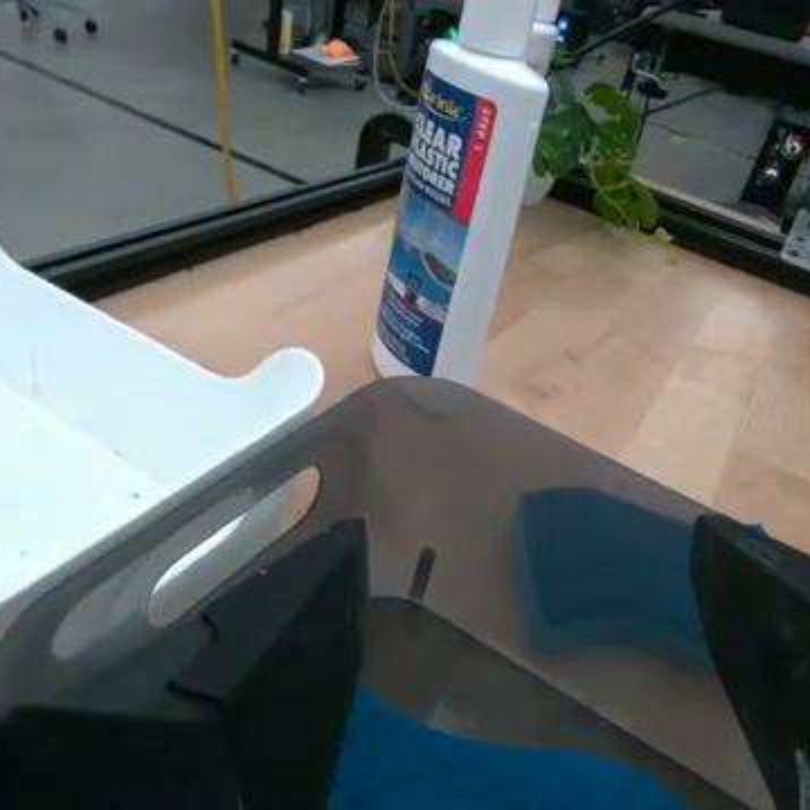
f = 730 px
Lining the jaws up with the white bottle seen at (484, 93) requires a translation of 0.1 centimeters to the left and 7.4 centimeters up.
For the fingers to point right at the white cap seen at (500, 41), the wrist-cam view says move up.
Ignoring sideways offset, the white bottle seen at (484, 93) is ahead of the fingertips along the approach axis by 19.4 centimeters.
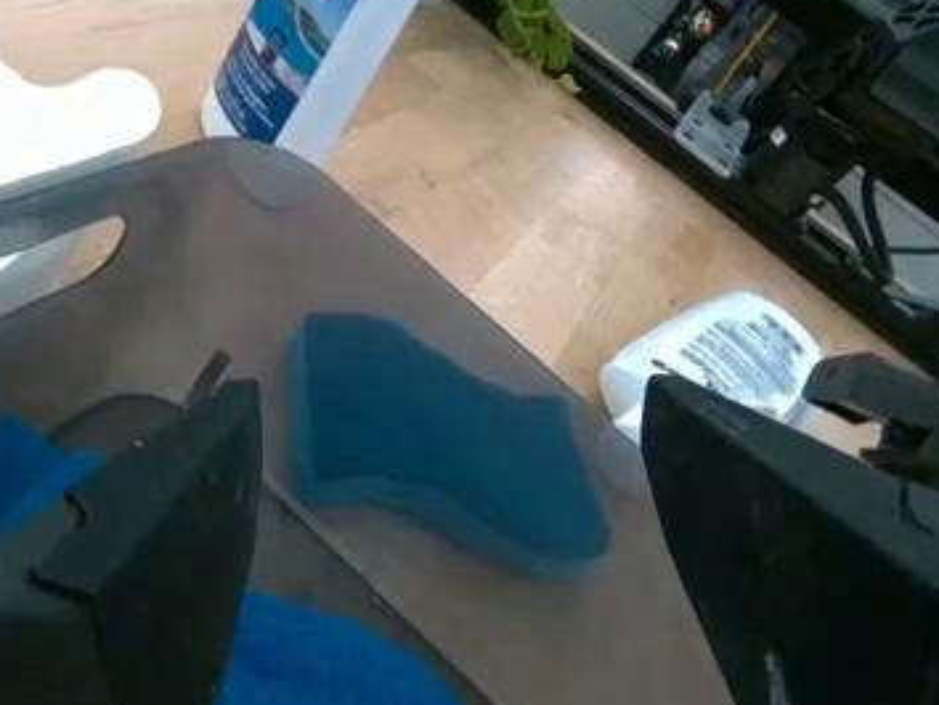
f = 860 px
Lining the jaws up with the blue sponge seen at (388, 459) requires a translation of 0.5 centimeters to the left and 8.4 centimeters down.
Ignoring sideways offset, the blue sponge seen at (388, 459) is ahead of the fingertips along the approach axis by 11.6 centimeters.
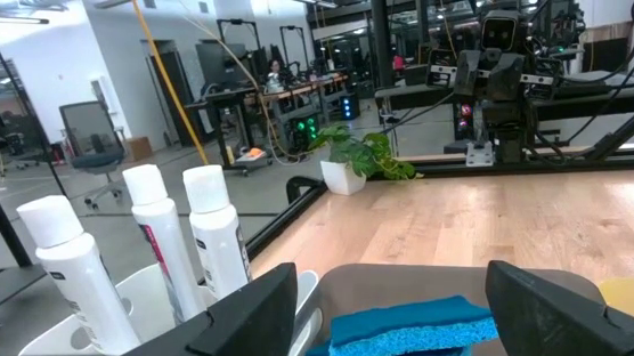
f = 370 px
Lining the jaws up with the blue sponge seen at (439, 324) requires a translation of 4.1 centimeters to the right and 8.7 centimeters down.
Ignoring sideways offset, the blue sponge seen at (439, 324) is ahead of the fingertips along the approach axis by 9.1 centimeters.
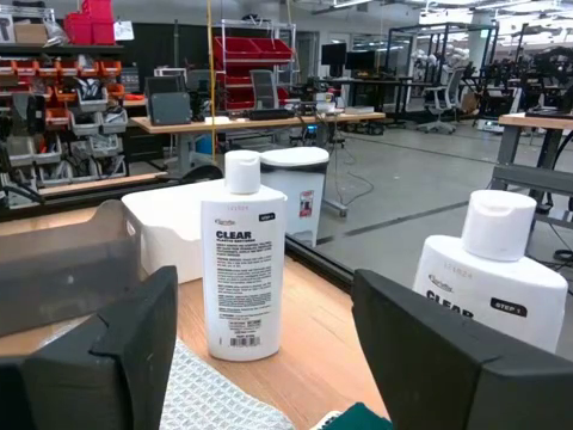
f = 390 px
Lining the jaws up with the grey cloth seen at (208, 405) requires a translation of 2.9 centimeters to the left and 17.6 centimeters down.
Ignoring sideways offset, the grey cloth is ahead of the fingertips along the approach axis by 12.3 centimeters.
